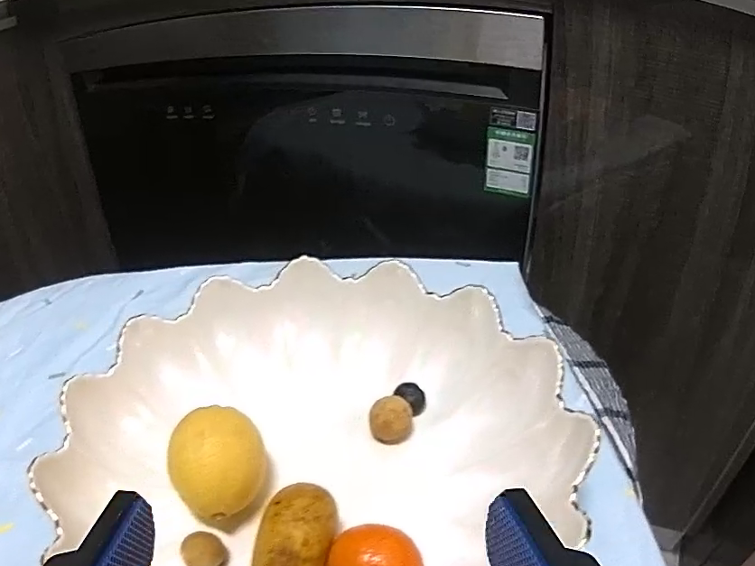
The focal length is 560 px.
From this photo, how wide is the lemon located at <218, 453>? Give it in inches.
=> 2.1 in
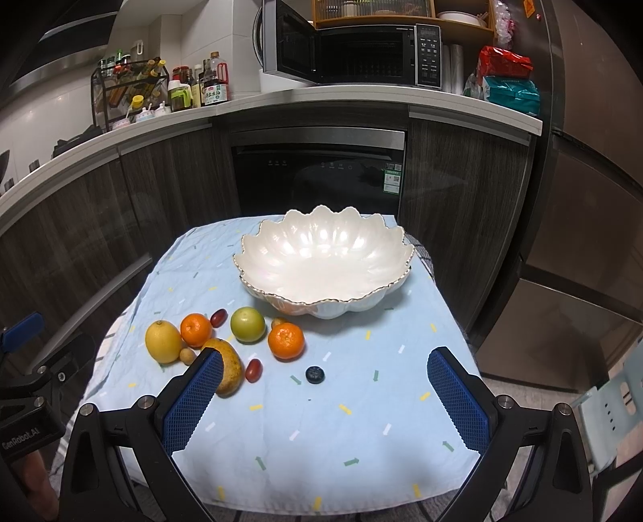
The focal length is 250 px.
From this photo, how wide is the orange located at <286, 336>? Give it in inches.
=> 1.7 in
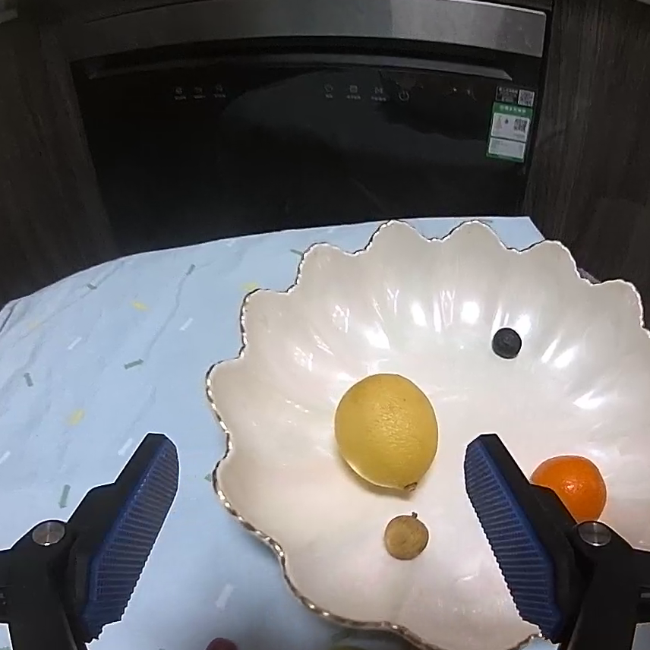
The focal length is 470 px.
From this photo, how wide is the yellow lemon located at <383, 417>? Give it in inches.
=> 2.2 in
